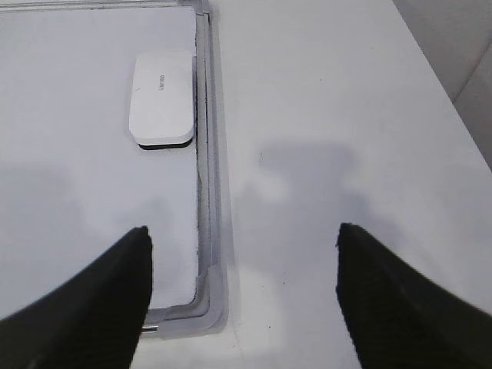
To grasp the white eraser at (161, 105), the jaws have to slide left.
